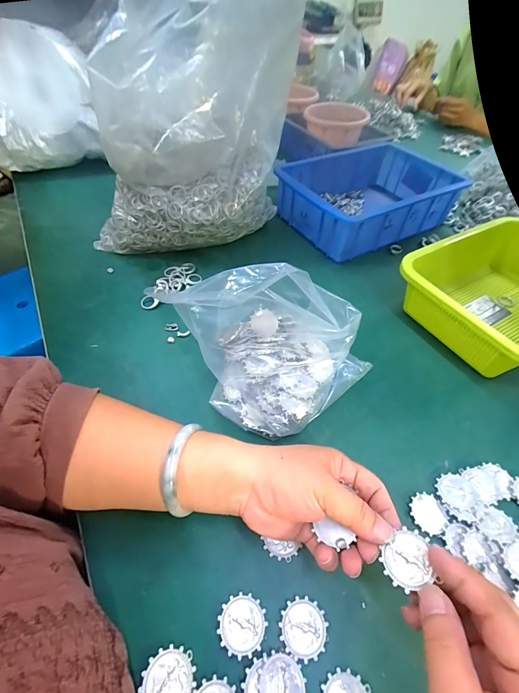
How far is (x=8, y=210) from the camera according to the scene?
1658mm

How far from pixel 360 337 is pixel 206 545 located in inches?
11.27

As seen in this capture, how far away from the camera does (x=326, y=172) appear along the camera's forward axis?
61.3cm

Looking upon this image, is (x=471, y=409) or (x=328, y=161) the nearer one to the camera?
(x=471, y=409)

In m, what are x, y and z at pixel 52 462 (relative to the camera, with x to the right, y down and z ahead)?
(-0.150, 0.084, 0.227)

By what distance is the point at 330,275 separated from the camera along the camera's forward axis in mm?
484

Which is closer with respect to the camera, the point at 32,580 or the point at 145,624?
the point at 32,580

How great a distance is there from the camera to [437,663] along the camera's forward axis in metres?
0.155

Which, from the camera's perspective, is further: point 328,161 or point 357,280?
point 328,161

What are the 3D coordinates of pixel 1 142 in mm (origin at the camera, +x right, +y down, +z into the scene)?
(-455, -358, 554)

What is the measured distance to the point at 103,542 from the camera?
0.255 m

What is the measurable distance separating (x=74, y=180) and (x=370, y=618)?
2.678 feet

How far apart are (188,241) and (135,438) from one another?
31.7 cm

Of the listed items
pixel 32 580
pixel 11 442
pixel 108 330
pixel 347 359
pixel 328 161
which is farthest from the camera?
pixel 328 161

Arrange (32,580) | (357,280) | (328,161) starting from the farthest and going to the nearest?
(328,161) → (357,280) → (32,580)

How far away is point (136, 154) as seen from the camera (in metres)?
0.370

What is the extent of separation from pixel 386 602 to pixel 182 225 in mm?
449

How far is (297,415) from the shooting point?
0.293m

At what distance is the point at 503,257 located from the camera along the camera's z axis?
511mm

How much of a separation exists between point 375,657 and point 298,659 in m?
0.055

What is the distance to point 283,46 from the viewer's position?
1.216ft

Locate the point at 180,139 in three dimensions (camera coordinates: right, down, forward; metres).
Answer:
(-0.093, -0.244, 0.371)

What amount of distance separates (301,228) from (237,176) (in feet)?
0.569
